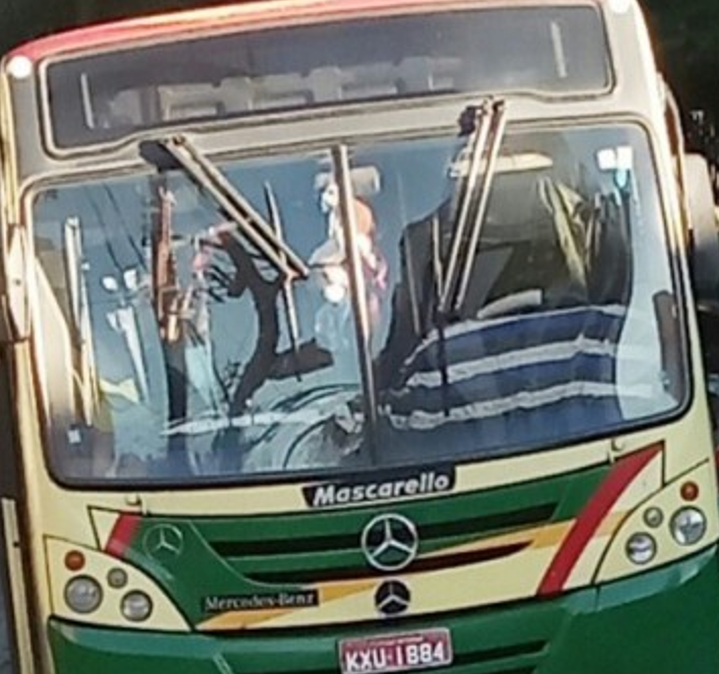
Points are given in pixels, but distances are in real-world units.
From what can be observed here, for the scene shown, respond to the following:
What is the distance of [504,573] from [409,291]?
111 cm

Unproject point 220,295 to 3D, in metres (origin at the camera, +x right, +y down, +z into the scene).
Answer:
(-0.52, -0.16, 10.10)

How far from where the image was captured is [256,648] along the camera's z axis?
9.82 meters

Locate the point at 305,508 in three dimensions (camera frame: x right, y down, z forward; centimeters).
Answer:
(-20, 63, 980)

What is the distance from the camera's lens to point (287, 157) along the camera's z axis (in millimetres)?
10156

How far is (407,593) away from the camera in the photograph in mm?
9829

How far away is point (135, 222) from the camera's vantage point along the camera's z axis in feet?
33.2

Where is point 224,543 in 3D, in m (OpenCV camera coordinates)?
(-0.49, 0.75, 9.79)

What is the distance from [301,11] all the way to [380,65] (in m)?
0.39

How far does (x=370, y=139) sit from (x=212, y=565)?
1.72 m

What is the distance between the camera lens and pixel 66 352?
396 inches

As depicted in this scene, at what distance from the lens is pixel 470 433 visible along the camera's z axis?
994cm

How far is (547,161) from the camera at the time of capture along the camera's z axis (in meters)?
10.2

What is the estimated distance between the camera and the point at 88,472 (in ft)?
32.5

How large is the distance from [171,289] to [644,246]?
70.7 inches

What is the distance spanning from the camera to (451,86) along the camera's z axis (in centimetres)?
1027

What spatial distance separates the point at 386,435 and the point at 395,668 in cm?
86

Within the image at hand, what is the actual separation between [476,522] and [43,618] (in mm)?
1643
